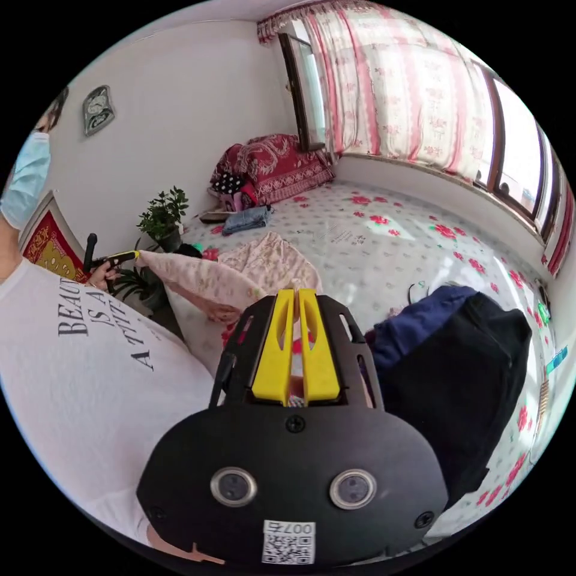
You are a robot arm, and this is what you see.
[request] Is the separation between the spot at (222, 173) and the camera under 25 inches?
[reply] no
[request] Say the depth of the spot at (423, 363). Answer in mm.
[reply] The spot at (423, 363) sits about 185 millimeters away.
